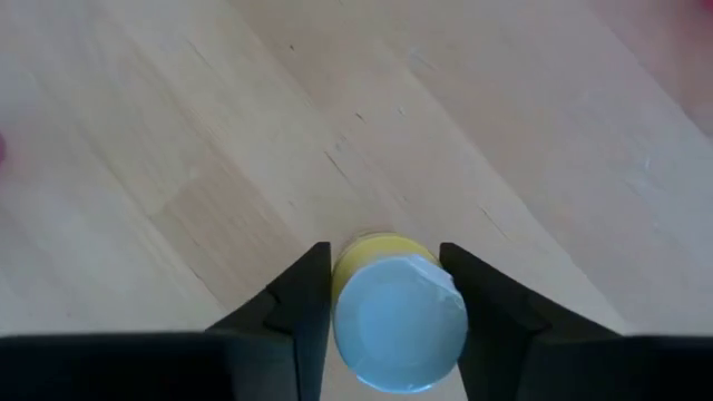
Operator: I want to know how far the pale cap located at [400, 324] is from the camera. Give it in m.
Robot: Somewhere near 0.069 m.
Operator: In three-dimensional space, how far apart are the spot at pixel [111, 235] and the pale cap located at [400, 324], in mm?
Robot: I get 156 mm.
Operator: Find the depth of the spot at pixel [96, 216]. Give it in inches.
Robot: That's 6.6 in.
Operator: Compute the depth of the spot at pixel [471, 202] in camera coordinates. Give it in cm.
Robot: 17.4 cm from the camera.
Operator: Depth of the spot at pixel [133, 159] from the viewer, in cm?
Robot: The camera is 16.9 cm from the spot at pixel [133, 159].
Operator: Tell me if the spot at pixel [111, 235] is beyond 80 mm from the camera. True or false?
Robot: True
